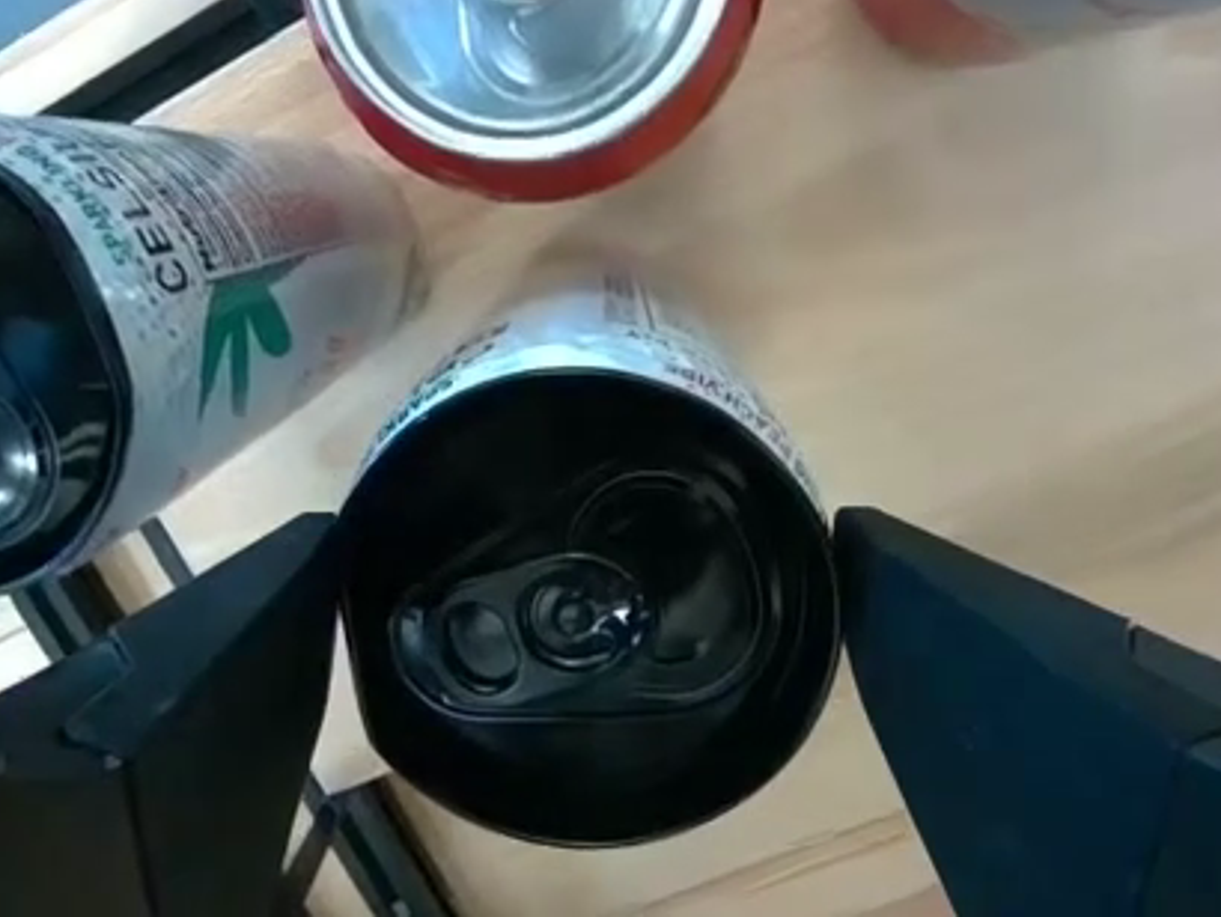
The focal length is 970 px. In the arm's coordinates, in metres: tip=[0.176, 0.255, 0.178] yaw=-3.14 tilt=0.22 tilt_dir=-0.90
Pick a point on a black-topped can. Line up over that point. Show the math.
Black-topped can: at (591, 602)
Going straight down, the gripper lands at: (596, 558)
Error right in the image ≈ -0.001 m
Error up in the image ≈ -0.003 m
Image right, in the arm's axes = (cos(yaw), sin(yaw)) = (cos(-3.14), sin(-3.14)) = (-1.000, -0.002)
Image up, in the arm's axes = (-sin(yaw), cos(yaw)) = (0.002, -1.000)
Move = error right × image right + error up × image up = -0.001 × (-1.000, -0.002) + (-0.003) × (0.002, -1.000) = (0.001, 0.003) m
Target = tip + move = (0.176, 0.255) + (0.001, 0.003) = (0.177, 0.258) m
Distance to move = √(0.001² + 0.003²) = 0.003 m
Lined up already (within 0.02 m)? 0.003 < 0.02, so yes
